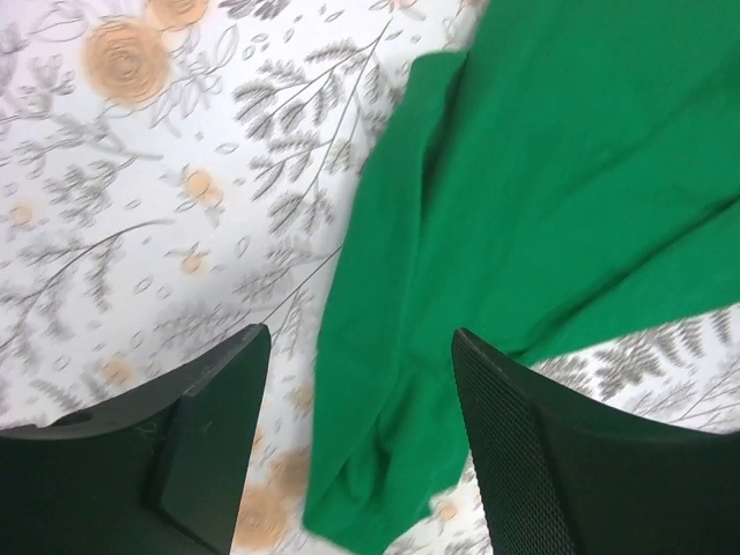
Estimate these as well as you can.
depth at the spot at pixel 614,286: 0.255 m
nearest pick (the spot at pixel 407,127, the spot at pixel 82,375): the spot at pixel 407,127
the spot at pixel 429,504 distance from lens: 0.276 m
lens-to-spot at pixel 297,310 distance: 0.251 m
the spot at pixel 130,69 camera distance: 0.220 m
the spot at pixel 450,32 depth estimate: 0.224 m
